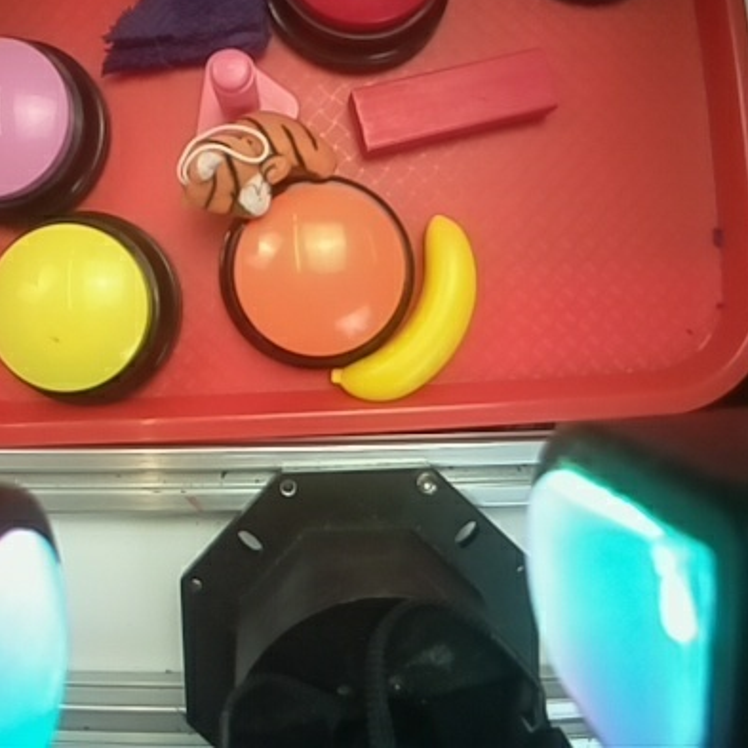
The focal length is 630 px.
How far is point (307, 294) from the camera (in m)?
0.26
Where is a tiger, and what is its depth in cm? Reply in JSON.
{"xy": [254, 160], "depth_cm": 23.7}
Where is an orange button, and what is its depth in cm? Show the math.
Pixel: (318, 271)
Edge pixels: (250, 337), (391, 213)
Size in pixels = √((391 - 250)² + (337 - 213)²) = 188 px
Physical size ≈ 7.9 cm
Depth = focal length · physical size / size in pixels = 630 · 7.9 / 188 = 26.5 cm
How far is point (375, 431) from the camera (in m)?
0.28
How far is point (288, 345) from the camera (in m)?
0.26
